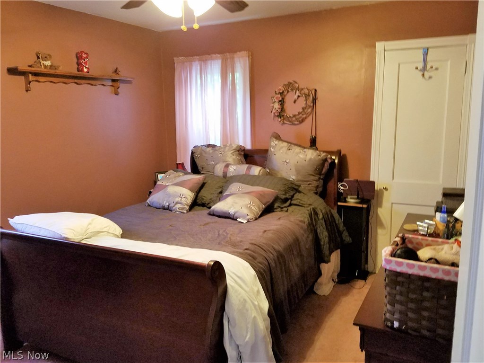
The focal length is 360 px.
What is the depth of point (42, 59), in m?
2.79
